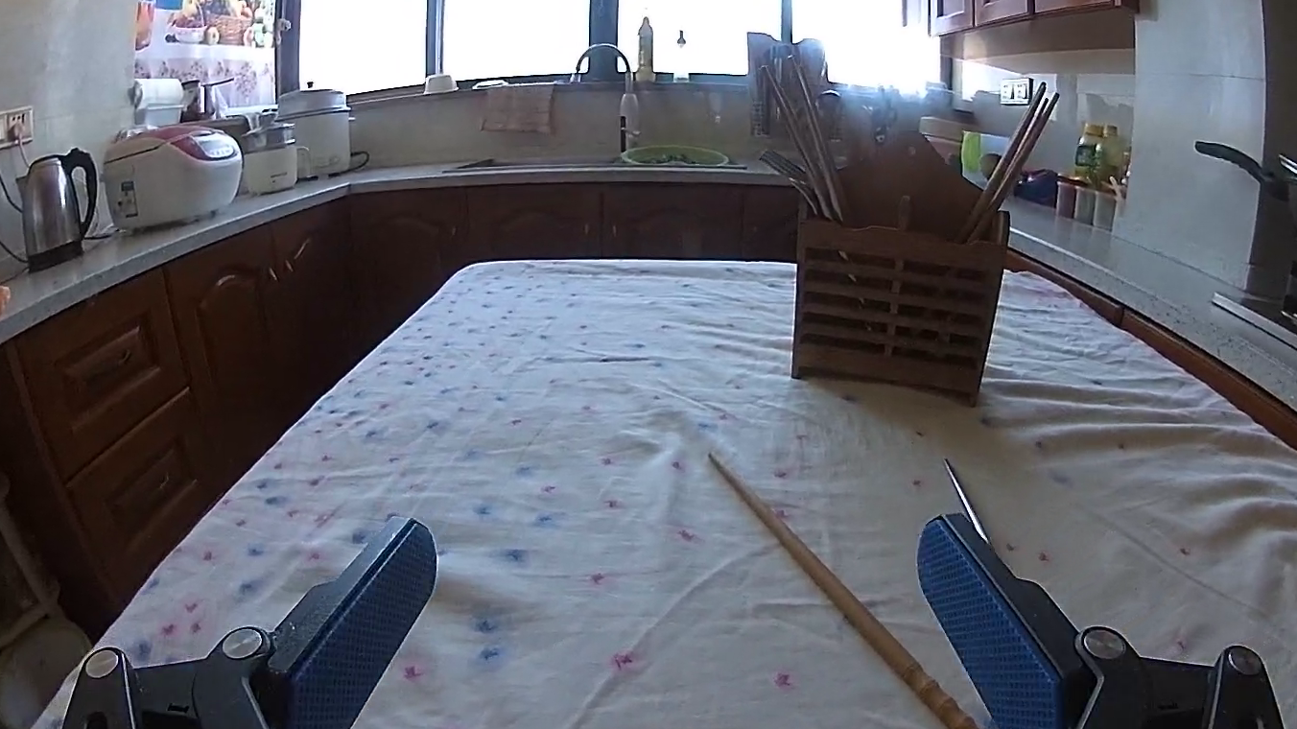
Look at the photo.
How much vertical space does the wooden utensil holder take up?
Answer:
0.102 m
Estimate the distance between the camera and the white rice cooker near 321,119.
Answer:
1.542 m
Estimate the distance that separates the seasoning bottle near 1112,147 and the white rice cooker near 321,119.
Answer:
2.214 m
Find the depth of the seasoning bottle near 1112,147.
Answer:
1.046 m
